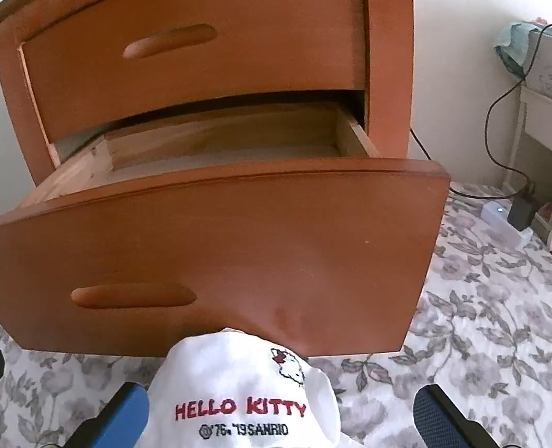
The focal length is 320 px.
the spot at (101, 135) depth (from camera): 44 centimeters
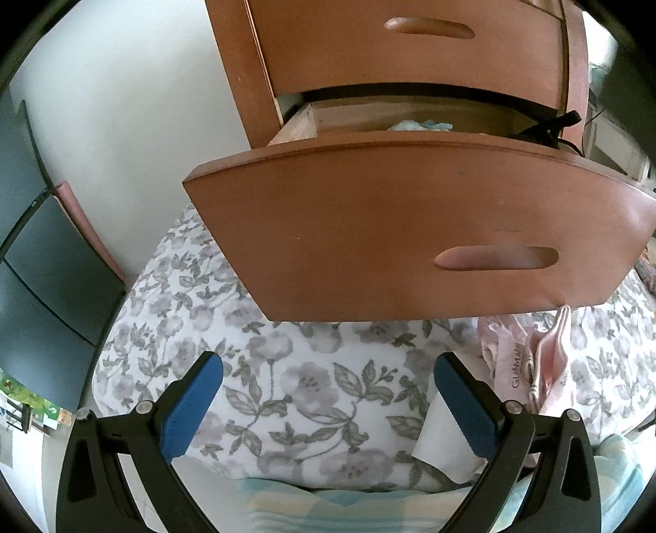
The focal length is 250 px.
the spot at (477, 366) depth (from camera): 21 centimeters
